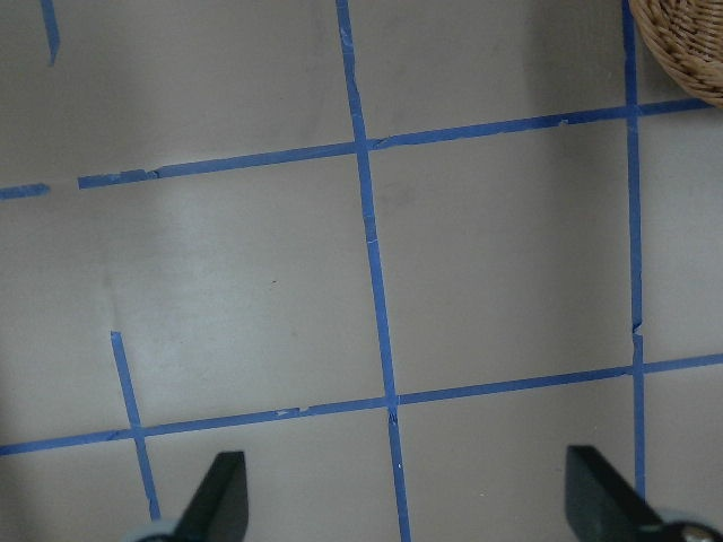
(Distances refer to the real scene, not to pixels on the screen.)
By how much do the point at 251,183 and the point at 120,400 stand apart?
242 millimetres

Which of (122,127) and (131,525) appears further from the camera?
(131,525)

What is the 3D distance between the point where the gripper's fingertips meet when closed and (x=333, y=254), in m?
0.322

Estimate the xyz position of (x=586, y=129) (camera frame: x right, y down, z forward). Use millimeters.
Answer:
(191, -121, 455)

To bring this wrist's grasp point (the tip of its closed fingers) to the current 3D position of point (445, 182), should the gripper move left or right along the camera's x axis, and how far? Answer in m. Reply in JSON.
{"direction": "right", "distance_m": 0.058}

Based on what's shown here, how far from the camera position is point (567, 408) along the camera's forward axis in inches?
19.87

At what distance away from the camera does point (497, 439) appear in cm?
50.9

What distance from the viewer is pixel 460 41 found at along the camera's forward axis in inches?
17.28

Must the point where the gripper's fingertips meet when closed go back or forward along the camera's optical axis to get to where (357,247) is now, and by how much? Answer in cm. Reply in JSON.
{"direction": "forward", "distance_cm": 31.1}

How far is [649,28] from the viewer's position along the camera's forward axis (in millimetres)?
380

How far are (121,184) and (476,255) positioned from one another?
0.320 meters

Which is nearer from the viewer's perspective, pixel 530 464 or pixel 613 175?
pixel 613 175

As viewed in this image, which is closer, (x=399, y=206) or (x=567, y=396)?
(x=399, y=206)

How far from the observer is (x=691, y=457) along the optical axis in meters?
0.518

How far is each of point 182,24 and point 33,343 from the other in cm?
31.8

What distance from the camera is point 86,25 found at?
431 mm

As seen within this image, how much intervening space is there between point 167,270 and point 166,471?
20.1cm

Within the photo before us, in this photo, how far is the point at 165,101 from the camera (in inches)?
17.45

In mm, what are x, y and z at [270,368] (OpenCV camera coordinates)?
(-92, 95, 491)

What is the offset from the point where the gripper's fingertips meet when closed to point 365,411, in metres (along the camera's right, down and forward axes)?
(-0.013, 0.078, 0.341)

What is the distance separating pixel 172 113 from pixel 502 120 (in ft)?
0.929

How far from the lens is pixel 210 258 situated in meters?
0.469

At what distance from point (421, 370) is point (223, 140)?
0.276 metres

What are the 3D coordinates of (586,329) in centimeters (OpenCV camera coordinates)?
(20.5, 5.8, 49.0)

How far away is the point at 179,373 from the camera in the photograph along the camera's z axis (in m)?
0.490
